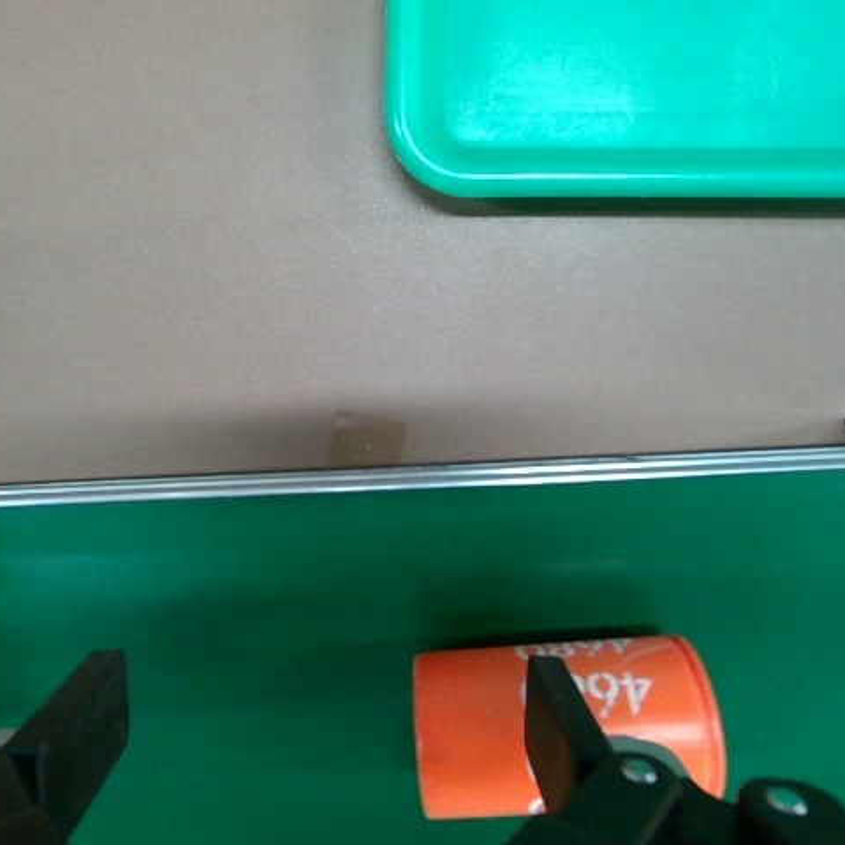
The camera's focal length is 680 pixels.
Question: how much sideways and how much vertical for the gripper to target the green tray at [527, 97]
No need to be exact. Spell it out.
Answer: right by three inches and up by seven inches

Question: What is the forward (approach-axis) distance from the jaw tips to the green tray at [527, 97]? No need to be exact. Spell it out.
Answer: four inches

